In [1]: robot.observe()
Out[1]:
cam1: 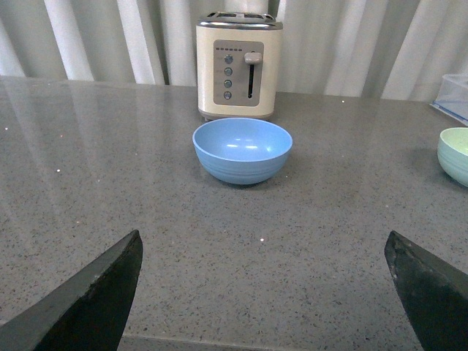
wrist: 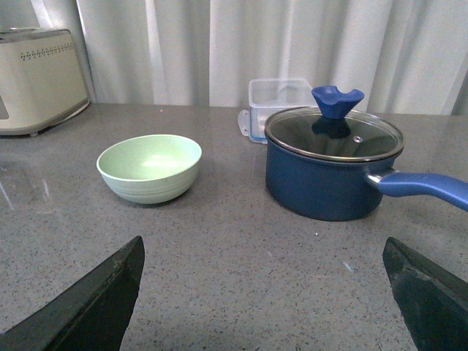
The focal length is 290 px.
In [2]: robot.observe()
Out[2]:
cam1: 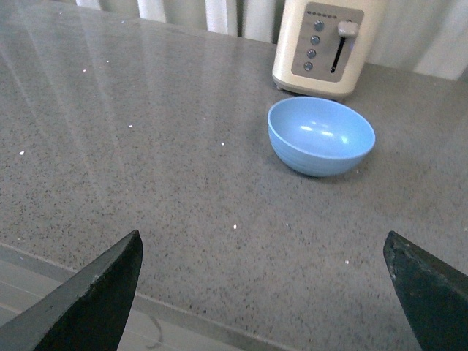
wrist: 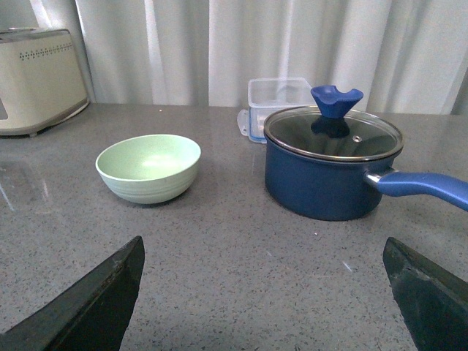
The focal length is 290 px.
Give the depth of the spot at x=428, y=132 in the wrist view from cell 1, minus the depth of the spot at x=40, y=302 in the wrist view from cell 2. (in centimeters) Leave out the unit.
34.7
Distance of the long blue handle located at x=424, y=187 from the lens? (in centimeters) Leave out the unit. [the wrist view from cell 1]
25.6
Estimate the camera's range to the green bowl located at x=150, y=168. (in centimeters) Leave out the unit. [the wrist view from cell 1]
43.0
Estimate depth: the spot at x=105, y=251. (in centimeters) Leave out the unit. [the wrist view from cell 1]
30.6
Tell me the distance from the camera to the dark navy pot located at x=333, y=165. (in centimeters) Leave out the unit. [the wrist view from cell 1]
30.1
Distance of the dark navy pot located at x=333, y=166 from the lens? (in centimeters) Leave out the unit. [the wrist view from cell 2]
30.1
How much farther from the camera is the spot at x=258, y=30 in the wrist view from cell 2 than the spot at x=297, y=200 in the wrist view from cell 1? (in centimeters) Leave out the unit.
31.0
